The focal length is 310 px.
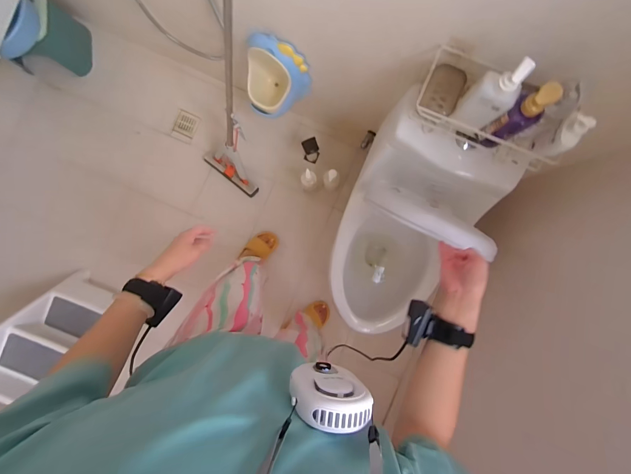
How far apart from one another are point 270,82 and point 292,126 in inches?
9.30

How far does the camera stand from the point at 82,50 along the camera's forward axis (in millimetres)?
1309

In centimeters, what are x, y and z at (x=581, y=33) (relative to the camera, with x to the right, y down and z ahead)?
(50.1, -38.2, 58.3)

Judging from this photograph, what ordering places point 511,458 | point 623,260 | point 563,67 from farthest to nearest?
point 511,458 → point 563,67 → point 623,260

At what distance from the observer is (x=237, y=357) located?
1.203 ft

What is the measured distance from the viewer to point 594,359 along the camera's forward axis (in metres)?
0.560

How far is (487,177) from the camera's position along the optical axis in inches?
32.88

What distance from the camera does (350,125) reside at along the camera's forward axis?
1.267 m

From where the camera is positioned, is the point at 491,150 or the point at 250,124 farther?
the point at 250,124

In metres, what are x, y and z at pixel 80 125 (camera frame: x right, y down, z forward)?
(-1.020, -0.485, 1.349)

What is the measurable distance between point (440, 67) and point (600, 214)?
17.32 inches

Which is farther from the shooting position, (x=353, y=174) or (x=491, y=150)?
(x=353, y=174)

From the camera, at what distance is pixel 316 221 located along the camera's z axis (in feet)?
4.634

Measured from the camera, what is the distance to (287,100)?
1070mm

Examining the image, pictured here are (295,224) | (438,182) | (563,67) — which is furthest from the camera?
(295,224)

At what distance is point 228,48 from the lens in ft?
2.583

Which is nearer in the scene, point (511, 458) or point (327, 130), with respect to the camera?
point (511, 458)

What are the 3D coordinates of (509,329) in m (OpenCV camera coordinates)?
(0.472, 0.225, 0.754)

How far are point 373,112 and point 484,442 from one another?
43.16 inches

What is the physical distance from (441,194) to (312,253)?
651mm

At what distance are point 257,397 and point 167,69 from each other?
4.938ft

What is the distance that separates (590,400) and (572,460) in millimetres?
126

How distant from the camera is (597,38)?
1.840 feet
